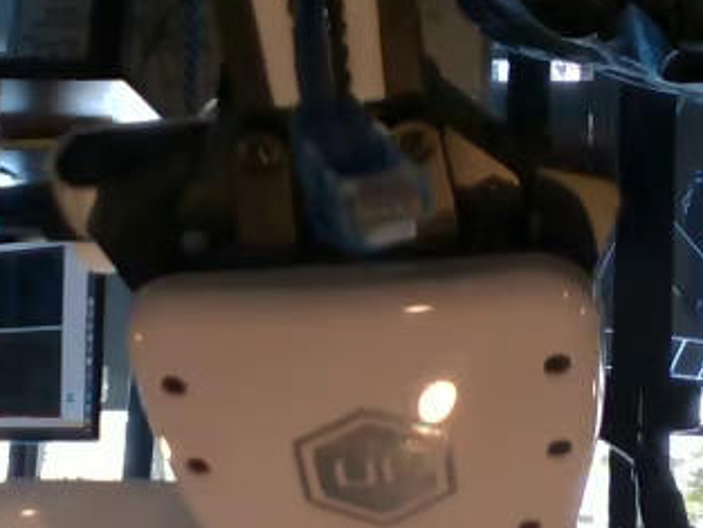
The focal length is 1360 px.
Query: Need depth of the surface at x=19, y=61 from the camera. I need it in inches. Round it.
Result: 69
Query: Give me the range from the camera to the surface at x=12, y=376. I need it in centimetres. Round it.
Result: 213
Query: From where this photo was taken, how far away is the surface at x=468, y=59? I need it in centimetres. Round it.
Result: 225
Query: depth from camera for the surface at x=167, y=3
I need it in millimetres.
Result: 1915
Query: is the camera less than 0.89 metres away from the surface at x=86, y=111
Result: No
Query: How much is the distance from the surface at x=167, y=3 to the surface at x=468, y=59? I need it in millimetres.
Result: 560
